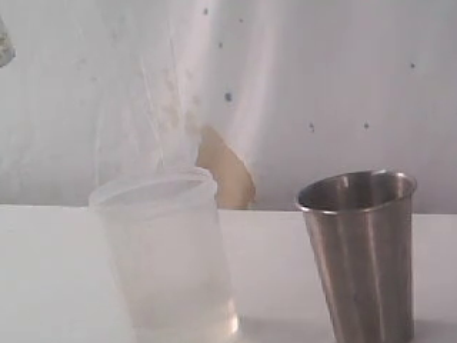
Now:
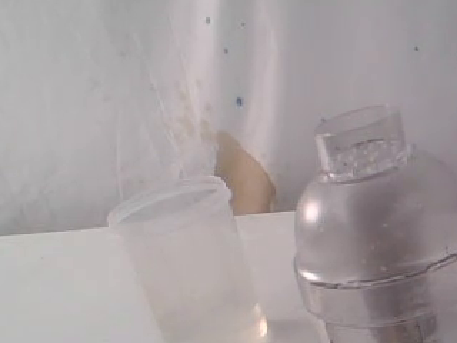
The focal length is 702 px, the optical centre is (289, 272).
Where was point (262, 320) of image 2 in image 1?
[234, 317]
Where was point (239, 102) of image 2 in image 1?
[228, 97]
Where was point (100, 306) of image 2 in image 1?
[68, 286]
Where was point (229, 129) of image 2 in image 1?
[214, 124]
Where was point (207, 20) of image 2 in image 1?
[205, 12]
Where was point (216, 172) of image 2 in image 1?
[198, 165]
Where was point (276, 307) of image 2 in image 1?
[249, 305]
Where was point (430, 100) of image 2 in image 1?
[419, 118]
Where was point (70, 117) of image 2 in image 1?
[55, 93]
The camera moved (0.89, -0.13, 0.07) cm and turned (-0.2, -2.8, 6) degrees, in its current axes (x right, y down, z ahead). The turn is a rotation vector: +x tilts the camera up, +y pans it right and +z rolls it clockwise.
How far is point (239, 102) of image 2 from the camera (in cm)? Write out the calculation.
Match in image 1: (228, 97)
Lens distortion: small
Without the rotation = (228, 97) rotated by (0.2, 2.8, -6) degrees = (244, 101)
Disparity in x = 244 - 239 = 5 px, too small to triangulate
Estimated depth ≈ 92.7 cm
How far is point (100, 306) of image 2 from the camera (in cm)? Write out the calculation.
Match in image 1: (68, 286)
Lens distortion: small
Without the rotation = (68, 286) rotated by (0.2, 2.8, -6) degrees = (108, 304)
Disparity in x = 108 - 100 = 8 px, too small to triangulate
Estimated depth ≈ 80.2 cm
